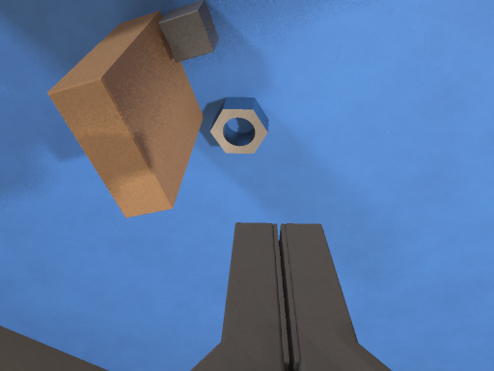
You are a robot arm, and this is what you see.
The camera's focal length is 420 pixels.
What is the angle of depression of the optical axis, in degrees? 52
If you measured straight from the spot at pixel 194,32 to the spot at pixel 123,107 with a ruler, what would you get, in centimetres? 7
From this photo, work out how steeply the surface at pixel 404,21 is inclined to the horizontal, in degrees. 0
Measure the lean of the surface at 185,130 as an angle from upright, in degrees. 0
